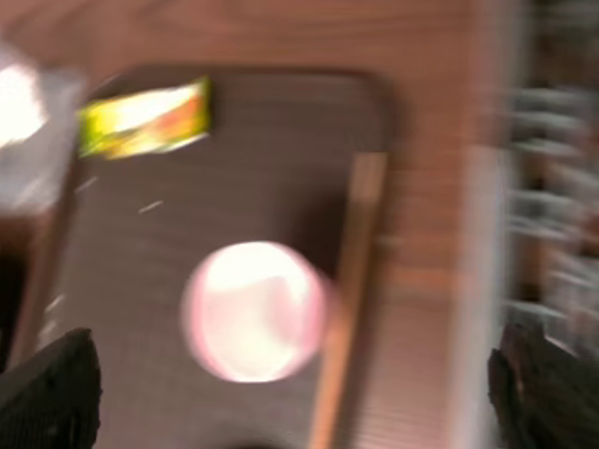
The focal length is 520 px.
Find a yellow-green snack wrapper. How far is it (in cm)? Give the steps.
Position in the image: (151, 121)
Endpoints: (139, 93), (151, 151)
Size in the image = √((151 − 139)² + (151 − 93)²) = 59 px
Real size ≈ 5.4 cm
Distance from the camera = focal length × real size / size in the image = 520 × 5.4 / 59 = 47.6 cm
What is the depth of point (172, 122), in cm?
44.5
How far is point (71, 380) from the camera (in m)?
0.087
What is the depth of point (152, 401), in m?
0.399
